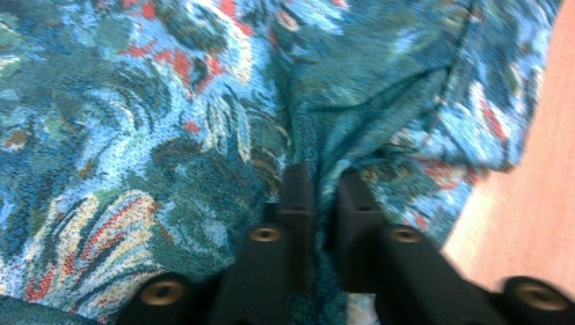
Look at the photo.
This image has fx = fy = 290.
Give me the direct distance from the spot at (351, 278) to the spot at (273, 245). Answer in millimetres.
The distance is about 25 millimetres.
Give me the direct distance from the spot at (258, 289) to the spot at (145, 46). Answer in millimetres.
The distance is about 110 millimetres.
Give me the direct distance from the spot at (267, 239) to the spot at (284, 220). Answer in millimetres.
The distance is about 7 millimetres.
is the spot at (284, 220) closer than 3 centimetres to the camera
No
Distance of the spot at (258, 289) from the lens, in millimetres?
About 52 millimetres.
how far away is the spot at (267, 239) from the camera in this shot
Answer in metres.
I'd estimate 0.067 metres.
